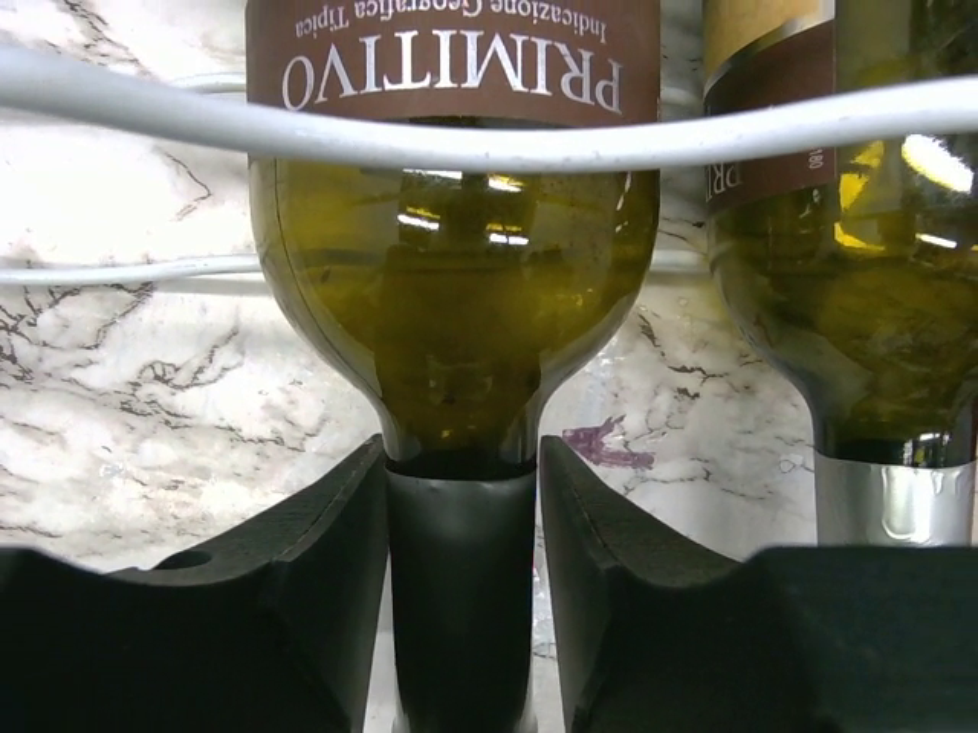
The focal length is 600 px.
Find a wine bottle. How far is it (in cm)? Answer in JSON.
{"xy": [844, 248], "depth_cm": 10.6}
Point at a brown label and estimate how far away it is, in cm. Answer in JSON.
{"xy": [552, 61], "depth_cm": 8.1}
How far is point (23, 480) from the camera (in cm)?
15.1
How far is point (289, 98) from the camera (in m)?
0.085
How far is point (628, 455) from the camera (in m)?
0.168
